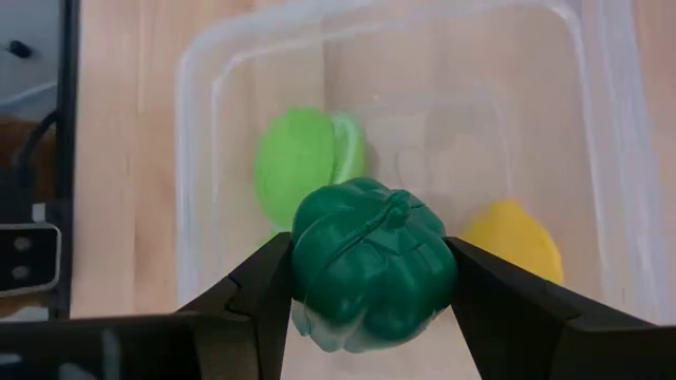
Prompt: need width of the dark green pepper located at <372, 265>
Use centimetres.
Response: I'd say 4.4 centimetres.

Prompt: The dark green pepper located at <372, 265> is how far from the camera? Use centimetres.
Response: Close to 8.1 centimetres.

